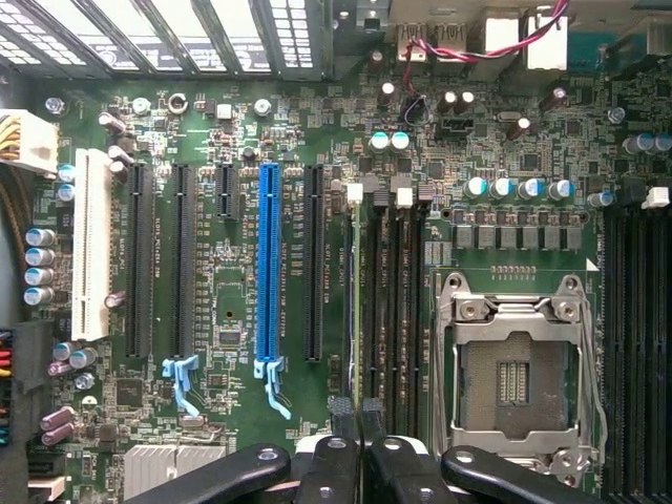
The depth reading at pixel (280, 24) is 15 centimetres.
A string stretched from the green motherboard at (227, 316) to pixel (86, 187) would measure 9 centimetres.
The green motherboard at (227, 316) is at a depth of 20 centimetres.
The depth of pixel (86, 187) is 19 centimetres.
